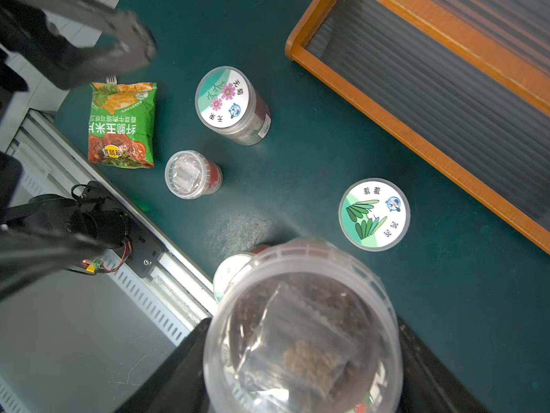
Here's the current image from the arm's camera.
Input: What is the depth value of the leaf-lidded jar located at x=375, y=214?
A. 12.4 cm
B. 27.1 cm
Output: B.
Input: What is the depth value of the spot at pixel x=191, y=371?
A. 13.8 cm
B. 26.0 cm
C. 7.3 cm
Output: C.
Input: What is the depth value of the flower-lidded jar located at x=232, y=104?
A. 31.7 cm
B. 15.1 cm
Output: A.
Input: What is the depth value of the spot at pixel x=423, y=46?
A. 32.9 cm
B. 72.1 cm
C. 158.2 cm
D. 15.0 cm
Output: A.
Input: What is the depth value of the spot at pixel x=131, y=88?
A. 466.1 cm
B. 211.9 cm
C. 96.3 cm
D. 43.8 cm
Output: D.
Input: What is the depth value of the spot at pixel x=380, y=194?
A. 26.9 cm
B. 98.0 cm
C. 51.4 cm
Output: A.
